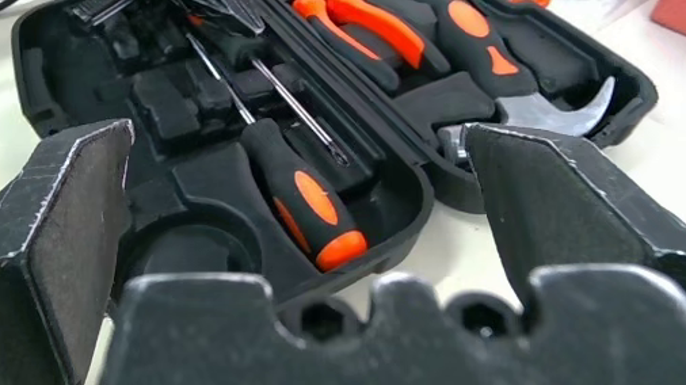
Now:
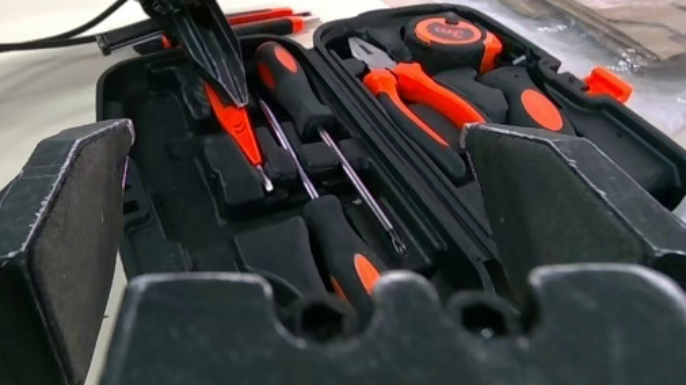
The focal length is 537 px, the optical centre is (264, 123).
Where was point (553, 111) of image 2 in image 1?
[480, 20]
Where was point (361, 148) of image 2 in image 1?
[295, 71]
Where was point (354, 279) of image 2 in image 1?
[296, 196]
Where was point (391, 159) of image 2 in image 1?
[325, 78]
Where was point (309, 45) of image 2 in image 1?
out of view
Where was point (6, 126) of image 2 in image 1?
out of view
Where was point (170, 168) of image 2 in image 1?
[101, 112]
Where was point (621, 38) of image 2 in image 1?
out of view
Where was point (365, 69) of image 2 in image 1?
out of view
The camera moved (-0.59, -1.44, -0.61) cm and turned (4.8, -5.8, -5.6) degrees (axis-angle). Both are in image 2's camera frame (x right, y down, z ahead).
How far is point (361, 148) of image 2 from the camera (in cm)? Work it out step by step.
Match in image 1: (295, 71)
Lens distortion: small
Without the rotation = (295, 71) rotated by (-4.8, 5.8, 5.6) degrees = (353, 122)
Shift in y = 122 - 148 = -26 px
Pixels from centre = 122 - 123 = -1 px
Depth = (focal length * move down - pixels from centre * move ahead) / shift = (537 * (-1.44) - (-1) * (-0.61)) / (-26) = (-773.28 - 0.61) / (-26) = -773.89 / (-26) = 29.8 cm
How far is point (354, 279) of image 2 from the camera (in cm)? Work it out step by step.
Match in image 1: (296, 196)
Lens distortion: small
Without the rotation = (296, 196) rotated by (-4.8, 5.8, 5.6) degrees = (342, 249)
Shift in y = 249 - 279 = -30 px
Pixels from centre = 249 - 123 = 126 px
Depth = (focal length * move down - pixels from centre * move ahead) / shift = (537 * (-1.44) - 126 * (-0.61)) / (-30) = (-773.28 - (-76.86)) / (-30) = -696.42 / (-30) = 23.2 cm
